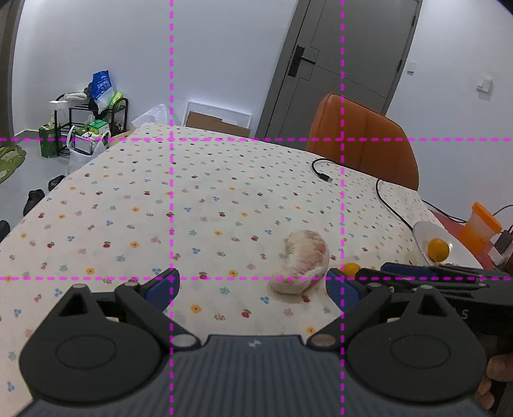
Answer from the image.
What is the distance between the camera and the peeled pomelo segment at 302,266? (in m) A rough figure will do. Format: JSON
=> {"answer_m": 0.20}
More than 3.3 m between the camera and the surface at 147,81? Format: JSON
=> {"answer": false}
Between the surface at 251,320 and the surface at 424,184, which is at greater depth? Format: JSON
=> {"answer": "surface at 424,184"}
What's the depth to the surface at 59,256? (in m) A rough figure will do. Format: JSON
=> {"answer_m": 0.15}
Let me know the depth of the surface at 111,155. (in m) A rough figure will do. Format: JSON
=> {"answer_m": 0.29}
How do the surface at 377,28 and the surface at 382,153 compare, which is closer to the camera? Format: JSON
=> {"answer": "surface at 382,153"}
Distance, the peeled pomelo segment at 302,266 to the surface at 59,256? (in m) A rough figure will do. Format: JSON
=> {"answer_m": 0.21}
